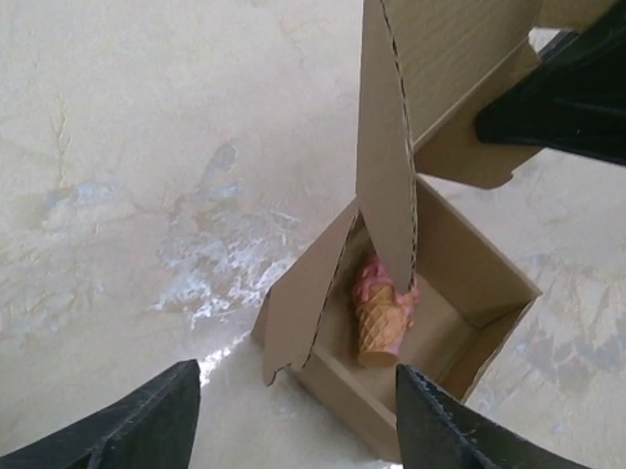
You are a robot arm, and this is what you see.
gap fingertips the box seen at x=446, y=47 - 10.1 cm
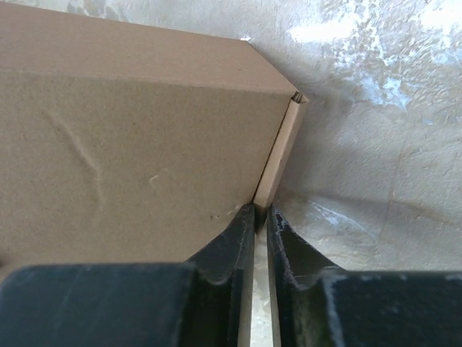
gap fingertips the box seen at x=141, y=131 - 6.6 cm
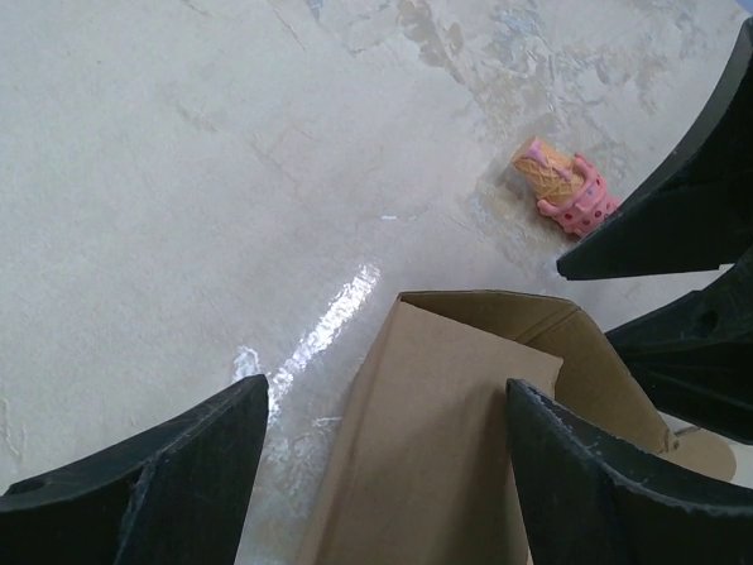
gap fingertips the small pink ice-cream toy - 19.1 cm
